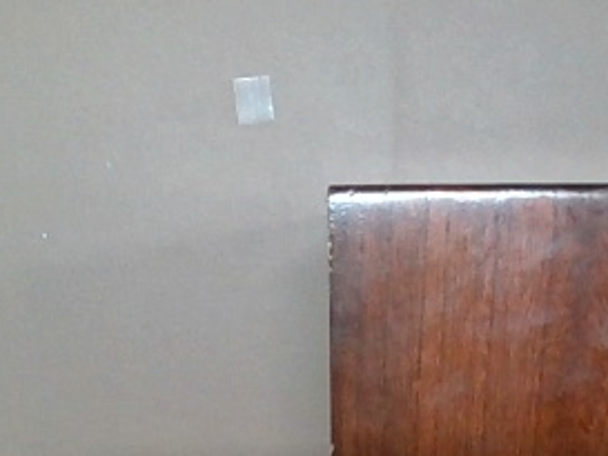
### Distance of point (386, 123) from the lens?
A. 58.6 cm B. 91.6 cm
A.

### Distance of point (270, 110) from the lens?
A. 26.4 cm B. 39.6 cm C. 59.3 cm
C.

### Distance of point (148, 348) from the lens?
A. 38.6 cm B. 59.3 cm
B.

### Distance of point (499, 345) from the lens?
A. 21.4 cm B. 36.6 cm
B.

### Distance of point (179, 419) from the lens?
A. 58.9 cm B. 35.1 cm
A.

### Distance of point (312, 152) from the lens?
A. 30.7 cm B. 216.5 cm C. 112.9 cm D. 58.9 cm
D.

